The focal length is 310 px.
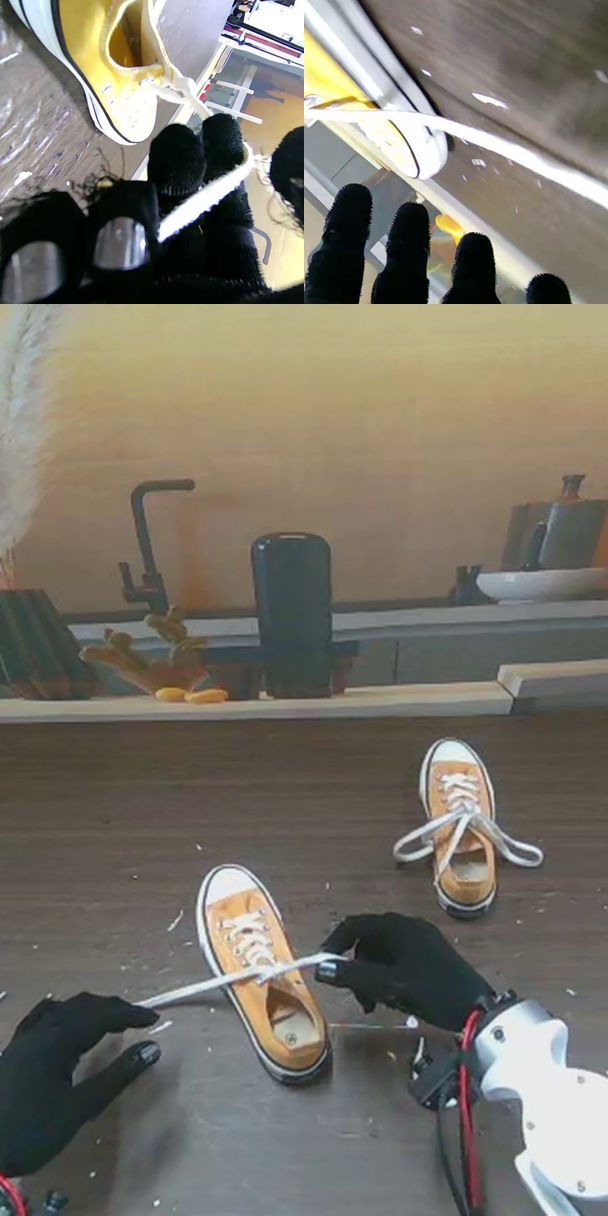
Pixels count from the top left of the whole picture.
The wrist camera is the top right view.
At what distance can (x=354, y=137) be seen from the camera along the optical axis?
0.624 meters

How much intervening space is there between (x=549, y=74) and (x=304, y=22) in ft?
0.438

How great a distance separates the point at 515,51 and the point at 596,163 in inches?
2.63

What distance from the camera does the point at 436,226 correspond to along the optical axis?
55.4 cm

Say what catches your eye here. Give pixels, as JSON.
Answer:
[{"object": "lace", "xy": [522, 158]}]

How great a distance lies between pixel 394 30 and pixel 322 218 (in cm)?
48.1

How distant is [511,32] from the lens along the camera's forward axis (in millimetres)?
129

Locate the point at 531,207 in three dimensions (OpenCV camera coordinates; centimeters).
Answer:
(6.5, 5.2, 30.1)

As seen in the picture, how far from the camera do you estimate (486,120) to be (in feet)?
0.699

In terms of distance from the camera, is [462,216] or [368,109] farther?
[462,216]

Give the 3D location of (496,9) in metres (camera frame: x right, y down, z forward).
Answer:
(0.014, -0.051, 0.124)

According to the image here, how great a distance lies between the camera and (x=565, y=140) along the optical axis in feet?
0.546

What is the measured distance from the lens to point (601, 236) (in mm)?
244

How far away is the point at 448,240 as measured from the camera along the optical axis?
54.6 centimetres

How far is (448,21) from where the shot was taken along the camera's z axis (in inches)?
5.94

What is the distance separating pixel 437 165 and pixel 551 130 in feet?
0.421

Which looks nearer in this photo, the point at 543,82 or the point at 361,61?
the point at 543,82

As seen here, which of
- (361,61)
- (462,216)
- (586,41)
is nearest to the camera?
(586,41)
